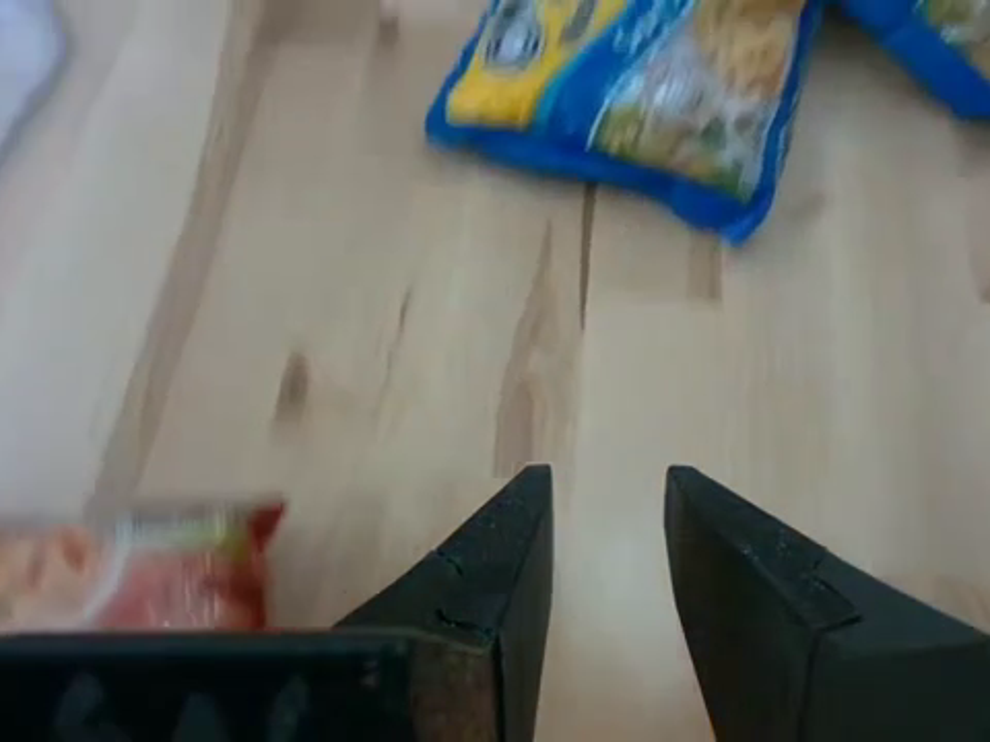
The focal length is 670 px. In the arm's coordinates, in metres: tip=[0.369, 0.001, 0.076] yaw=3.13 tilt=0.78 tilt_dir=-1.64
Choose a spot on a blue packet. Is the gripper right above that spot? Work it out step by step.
Blue packet: pixel (630, 93)
Where the gripper would land: (573, 569)
Error right in the image ≈ 0.018 m
Error up in the image ≈ 0.144 m
Image right, in the arm's axes = (cos(yaw), sin(yaw)) = (cos(3.13), sin(3.13)) = (-1.000, 0.012)
Image up, in the arm's axes = (-sin(yaw), cos(yaw)) = (-0.012, -1.000)
Move = error right × image right + error up × image up = 0.018 × (-1.000, 0.012) + 0.144 × (-0.012, -1.000) = (-0.020, -0.144) m
New position = tip + move = (0.369, 0.001) + (-0.020, -0.144) = (0.349, -0.143) m
Length of the move = √((-0.020)² + (-0.144)²) = 0.145 m
Lined up (within 0.02 m)? 0.145 ≥ 0.02, so no
